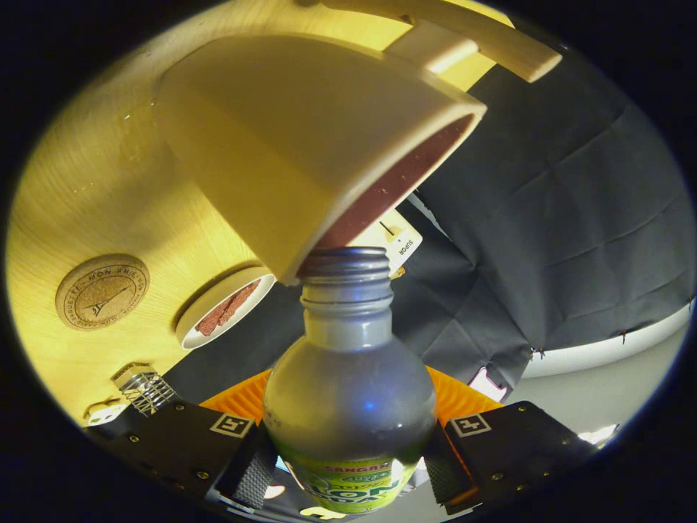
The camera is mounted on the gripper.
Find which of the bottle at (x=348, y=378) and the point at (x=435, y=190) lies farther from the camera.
The point at (x=435, y=190).
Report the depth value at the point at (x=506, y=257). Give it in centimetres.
88.4 cm.
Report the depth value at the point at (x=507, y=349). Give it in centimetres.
97.0 cm.
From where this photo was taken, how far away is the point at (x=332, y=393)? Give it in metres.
0.062 m.
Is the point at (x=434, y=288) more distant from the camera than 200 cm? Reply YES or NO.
NO.
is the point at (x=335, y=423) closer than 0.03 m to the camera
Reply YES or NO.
NO.
